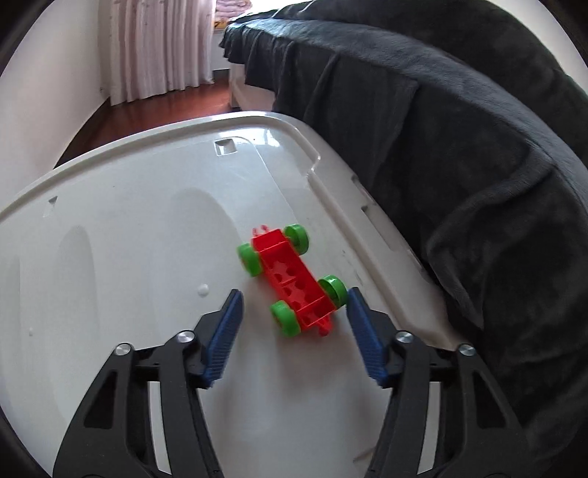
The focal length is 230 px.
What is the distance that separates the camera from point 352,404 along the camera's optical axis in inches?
3.77

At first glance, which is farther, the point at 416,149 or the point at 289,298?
the point at 416,149

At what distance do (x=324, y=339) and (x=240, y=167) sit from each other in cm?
15.8

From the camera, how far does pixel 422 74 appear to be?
115 mm

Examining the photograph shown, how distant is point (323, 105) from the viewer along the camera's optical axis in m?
0.233

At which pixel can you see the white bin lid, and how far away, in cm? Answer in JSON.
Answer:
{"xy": [122, 228], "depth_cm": 14.0}

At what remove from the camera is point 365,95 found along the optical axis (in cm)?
17.1

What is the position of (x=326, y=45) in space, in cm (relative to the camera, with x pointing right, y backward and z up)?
(3.6, -19.0, 22.6)

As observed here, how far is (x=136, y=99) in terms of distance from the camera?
1.134 meters

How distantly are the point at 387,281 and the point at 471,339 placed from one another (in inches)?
3.29

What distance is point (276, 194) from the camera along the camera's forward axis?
180mm

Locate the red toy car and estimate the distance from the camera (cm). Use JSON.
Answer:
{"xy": [291, 282], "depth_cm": 11.5}

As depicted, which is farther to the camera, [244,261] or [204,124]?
[204,124]

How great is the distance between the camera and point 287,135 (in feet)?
0.786

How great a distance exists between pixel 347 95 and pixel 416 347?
0.738ft

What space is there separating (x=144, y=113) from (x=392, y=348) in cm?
159.2

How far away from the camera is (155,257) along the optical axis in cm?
13.2

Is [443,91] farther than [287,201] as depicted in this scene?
No

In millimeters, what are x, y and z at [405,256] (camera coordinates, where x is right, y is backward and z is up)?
(82, -154, -13)
